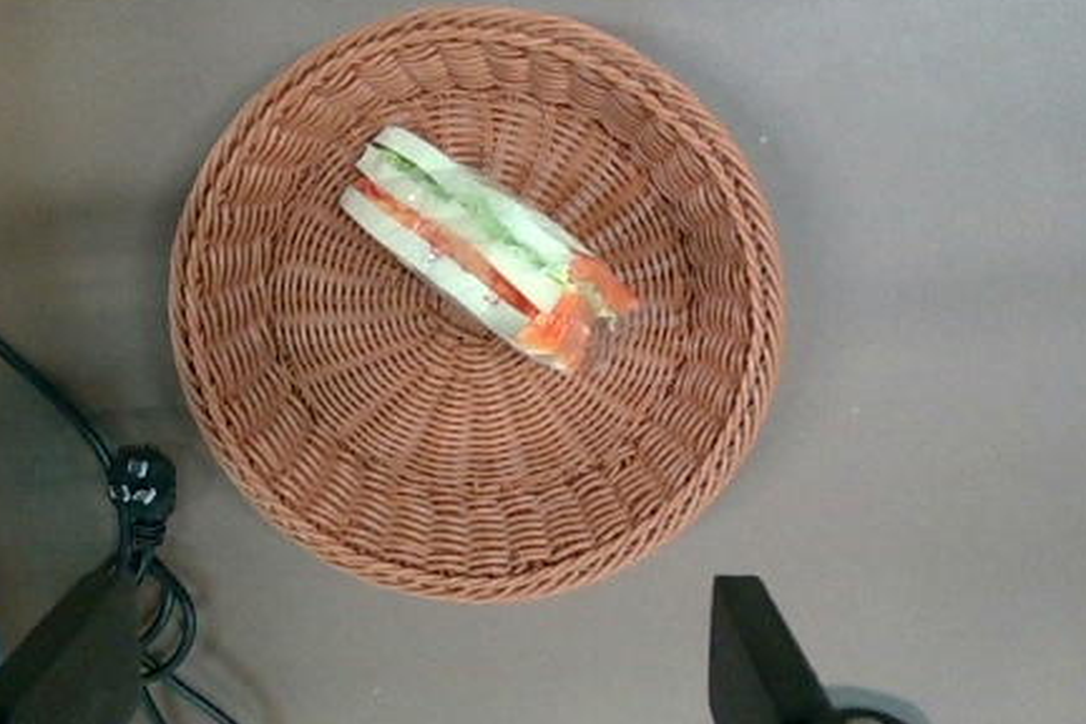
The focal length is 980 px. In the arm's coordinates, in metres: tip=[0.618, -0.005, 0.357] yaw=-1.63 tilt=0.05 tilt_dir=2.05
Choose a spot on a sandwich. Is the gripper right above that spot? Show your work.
Sandwich: pixel (476, 245)
Spot straight below the gripper: (497, 293)
Gap right in the image ≈ -0.009 m
Gap up in the image ≈ 0.017 m
Image right, in the arm's axes = (cos(yaw), sin(yaw)) = (cos(-1.63), sin(-1.63)) = (-0.059, -0.998)
Image up, in the arm's axes = (-sin(yaw), cos(yaw)) = (0.998, -0.059)
Move = gap right × image right + gap up × image up = -0.009 × (-0.059, -0.998) + 0.017 × (0.998, -0.059) = (0.017, 0.008) m
Target = tip + move = (0.618, -0.005) + (0.017, 0.008) = (0.635, 0.003) m
Length of the move = √(0.017² + 0.008²) = 0.019 m
Lined up (within 0.02 m)? 0.019 < 0.02, so yes
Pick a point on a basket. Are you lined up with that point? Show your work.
Basket: pixel (323, 466)
Spot straight below the gripper: (497, 293)
Gap right in the image ≈ -0.099 m
Gap up in the image ≈ -0.115 m
Image right, in the arm's axes = (cos(yaw), sin(yaw)) = (cos(-1.63), sin(-1.63)) = (-0.059, -0.998)
Image up, in the arm's axes = (-sin(yaw), cos(yaw)) = (0.998, -0.059)
Move = gap right × image right + gap up × image up = -0.099 × (-0.059, -0.998) + (-0.115) × (0.998, -0.059) = (-0.109, 0.106) m
Target = tip + move = (0.618, -0.005) + (-0.109, 0.106) = (0.509, 0.101) m
Length of the move = √((-0.109)² + 0.106²) = 0.152 m
Lined up (within 0.02 m)? 0.152 ≥ 0.02, so no
